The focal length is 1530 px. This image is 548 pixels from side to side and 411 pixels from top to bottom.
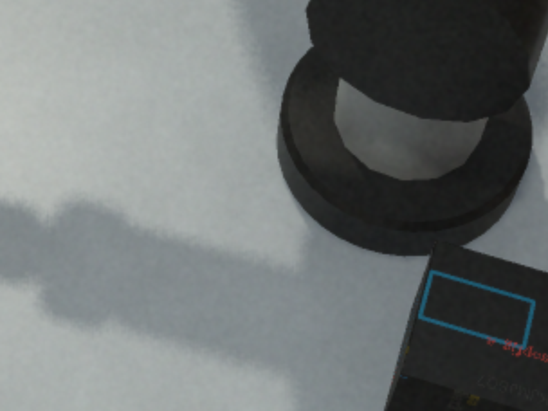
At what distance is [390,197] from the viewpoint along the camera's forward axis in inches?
31.30

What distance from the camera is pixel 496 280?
72.8 centimetres

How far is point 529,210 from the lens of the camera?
839 mm

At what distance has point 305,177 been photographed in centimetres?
80.1
